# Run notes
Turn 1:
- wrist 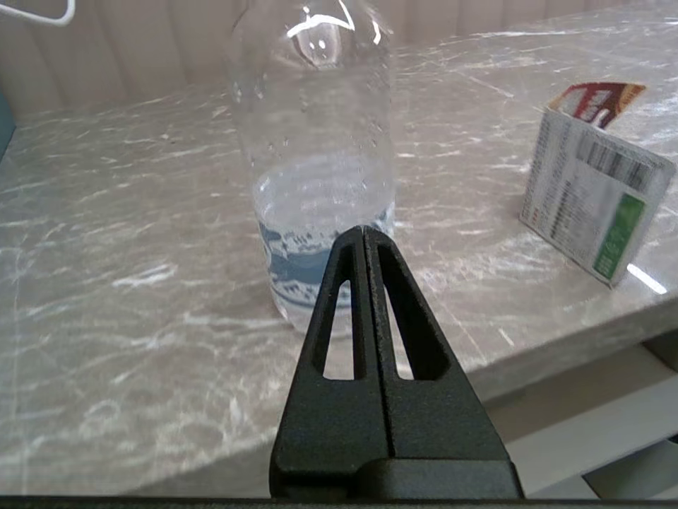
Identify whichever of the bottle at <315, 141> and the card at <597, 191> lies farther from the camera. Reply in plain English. the card
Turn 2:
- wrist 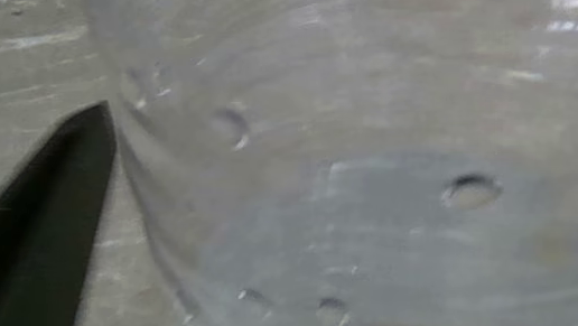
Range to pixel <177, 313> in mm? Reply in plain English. 210 millimetres.
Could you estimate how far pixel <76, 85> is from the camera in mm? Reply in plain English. Looks like 308 millimetres.
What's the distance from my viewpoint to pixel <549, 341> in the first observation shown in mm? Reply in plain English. Around 245 millimetres.
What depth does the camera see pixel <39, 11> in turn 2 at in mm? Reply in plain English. Approximately 363 millimetres.
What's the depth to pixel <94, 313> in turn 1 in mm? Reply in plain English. It's roughly 279 millimetres from the lens.
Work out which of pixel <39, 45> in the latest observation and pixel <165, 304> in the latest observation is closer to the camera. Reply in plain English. Pixel <165, 304> in the latest observation is nearer the lens.
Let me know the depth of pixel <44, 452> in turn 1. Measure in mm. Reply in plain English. The camera is 209 millimetres from pixel <44, 452> in turn 1.
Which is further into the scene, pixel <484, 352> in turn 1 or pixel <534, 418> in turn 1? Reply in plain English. Pixel <534, 418> in turn 1.
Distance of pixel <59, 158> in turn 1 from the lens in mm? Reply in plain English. 470 millimetres or so.
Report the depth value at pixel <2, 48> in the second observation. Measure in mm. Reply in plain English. I'd say 338 millimetres.
